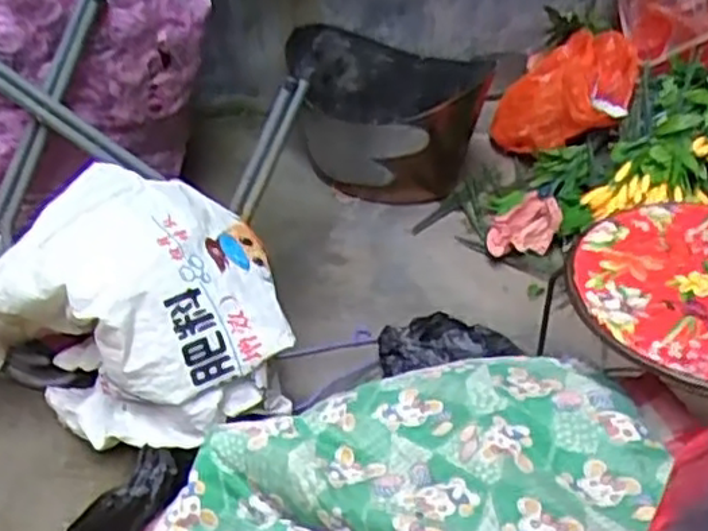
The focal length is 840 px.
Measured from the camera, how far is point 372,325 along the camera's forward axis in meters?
1.27

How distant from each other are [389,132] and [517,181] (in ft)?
1.01

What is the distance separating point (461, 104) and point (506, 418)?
760 mm

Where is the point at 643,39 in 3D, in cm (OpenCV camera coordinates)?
(53.3, -41.5, 156.6)

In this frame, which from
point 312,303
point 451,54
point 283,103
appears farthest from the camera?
point 451,54

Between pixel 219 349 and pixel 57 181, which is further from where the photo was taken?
pixel 57 181

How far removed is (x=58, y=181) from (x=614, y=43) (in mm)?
1039

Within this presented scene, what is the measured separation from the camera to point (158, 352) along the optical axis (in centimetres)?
87.5

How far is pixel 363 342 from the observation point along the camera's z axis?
1.18 metres

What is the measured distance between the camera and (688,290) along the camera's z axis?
32.82 inches

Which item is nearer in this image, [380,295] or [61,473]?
[61,473]

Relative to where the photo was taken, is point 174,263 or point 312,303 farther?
point 312,303

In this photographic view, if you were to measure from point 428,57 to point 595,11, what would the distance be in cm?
39.0

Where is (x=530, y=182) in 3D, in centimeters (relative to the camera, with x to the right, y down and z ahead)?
(32.0, -15.0, 153.6)

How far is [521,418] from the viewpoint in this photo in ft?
2.49

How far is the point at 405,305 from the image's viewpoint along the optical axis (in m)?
1.27

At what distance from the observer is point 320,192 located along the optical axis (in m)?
1.47

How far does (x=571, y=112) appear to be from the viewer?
1538mm

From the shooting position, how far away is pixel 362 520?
2.254ft

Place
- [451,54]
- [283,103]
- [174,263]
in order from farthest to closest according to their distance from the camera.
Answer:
1. [451,54]
2. [283,103]
3. [174,263]

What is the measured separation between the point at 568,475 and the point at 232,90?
118.1cm

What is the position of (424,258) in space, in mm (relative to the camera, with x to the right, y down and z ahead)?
(112, -12, 1351)

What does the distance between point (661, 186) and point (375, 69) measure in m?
0.55
